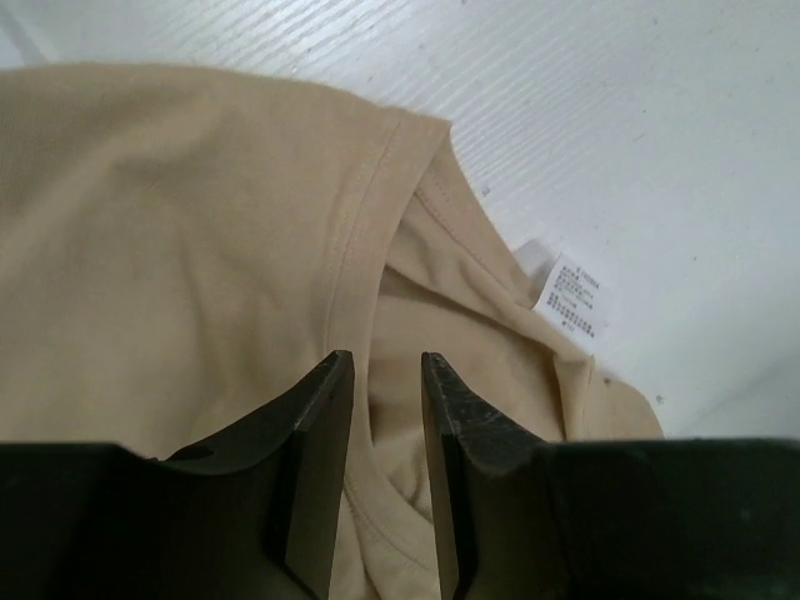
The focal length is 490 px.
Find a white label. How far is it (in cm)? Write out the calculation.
Pixel: (573, 303)
Edges: (546, 281), (604, 325)
Apparent size = sqrt((604 - 546)^2 + (325 - 281)^2) = 73 px
Actual size ≈ 3.0 cm
Depth = focal length * actual size / apparent size = 490 * 3.0 / 73 = 20.1 cm
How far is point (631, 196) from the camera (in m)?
0.22
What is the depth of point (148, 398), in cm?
17.4
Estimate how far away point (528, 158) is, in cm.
20.4
